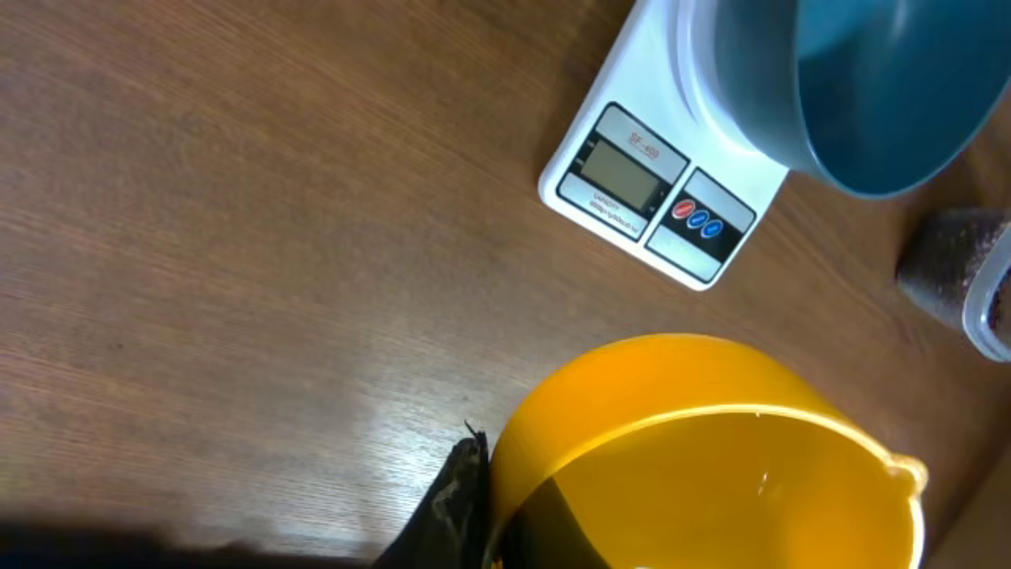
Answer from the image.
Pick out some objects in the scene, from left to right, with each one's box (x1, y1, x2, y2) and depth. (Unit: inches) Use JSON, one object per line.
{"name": "white digital kitchen scale", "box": [539, 0, 787, 291], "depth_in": 11.3}
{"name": "blue bowl", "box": [716, 0, 1011, 198], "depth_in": 11.5}
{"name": "clear plastic container", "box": [897, 209, 1011, 362], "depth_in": 16.3}

